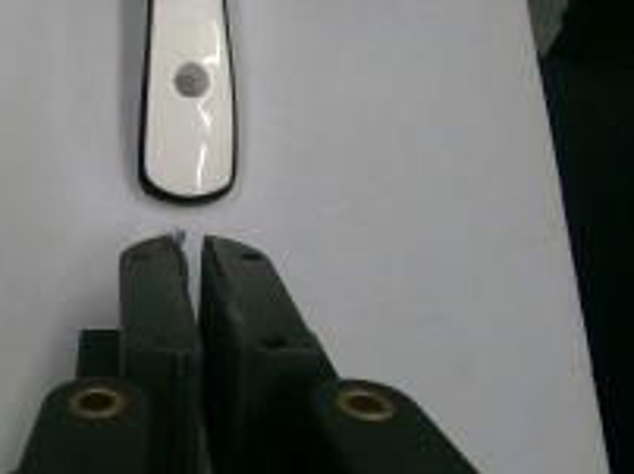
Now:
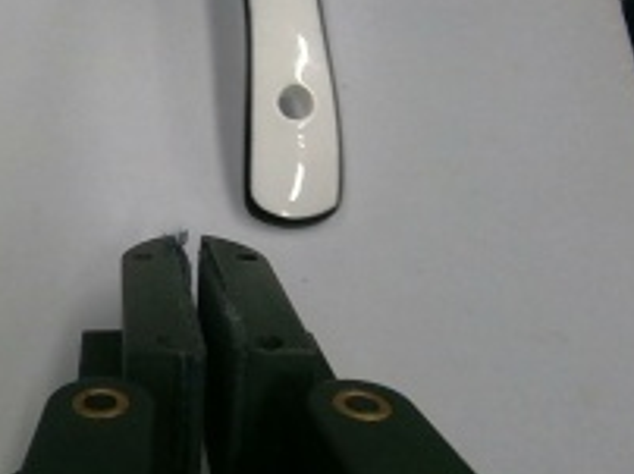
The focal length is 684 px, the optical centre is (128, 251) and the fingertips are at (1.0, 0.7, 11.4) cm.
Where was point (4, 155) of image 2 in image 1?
out of view
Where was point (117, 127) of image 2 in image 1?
[20, 101]
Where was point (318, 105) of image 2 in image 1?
[215, 84]
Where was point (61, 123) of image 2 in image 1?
out of view
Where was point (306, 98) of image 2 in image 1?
[202, 77]
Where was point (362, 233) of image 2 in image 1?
[256, 213]
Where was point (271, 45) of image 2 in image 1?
[172, 21]
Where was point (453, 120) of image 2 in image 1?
[353, 105]
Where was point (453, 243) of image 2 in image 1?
[344, 225]
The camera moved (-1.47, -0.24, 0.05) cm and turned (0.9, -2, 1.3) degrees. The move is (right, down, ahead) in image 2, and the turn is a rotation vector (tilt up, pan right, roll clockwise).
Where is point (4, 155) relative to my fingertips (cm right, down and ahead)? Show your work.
Match in image 1: out of view, so can't triangulate
Depth by eye ≈ 12.8 cm
Right of the camera = (x − centre x) × depth / focal length = (4 − 128) × 12.8 / 684 = -2.3 cm
Down from the camera = (y − centre y) × depth / focal length = (155 − 251) × 12.8 / 684 = -1.8 cm
Offset = (right, down, depth) − fingertips = (-2.3, -1.8, 12.8) − (1.0, 0.7, 11.4) = (-3.3, -2.5, 1.4) cm
Between the fingers? no
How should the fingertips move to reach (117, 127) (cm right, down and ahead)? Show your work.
Match in image 1: (20, 101)
Lens distortion: small
Corrected for the turn = (20, 101) rotated by (-0.9, 2, -1.3) degrees = (41, 115)
Parallax in x = 41 − 117 = -76 px
Pixels from centre = 41 − 128 = -87 px
Depth = (focal length × move right − pixels from centre × move ahead) / parallax = (684 × (-1.47) − (-87) × 0.05) / (-76) = (-1005.48 − (-4.35)) / (-76) = -1001.13 / (-76) = 13.2 cm
Right of the camera = (x − centre x) × depth / focal length = (117 − 128) × 13.2 / 684 = -0.2 cm
Down from the camera = (y − centre y) × depth / focal length = (127 − 251) × 13.2 / 684 = -2.4 cm
Offset = (right, down, depth) − fingertips = (-0.2, -2.4, 13.2) − (1.0, 0.7, 11.4) = (-1.2, -3.1, 1.8) cm
Between the fingers? no
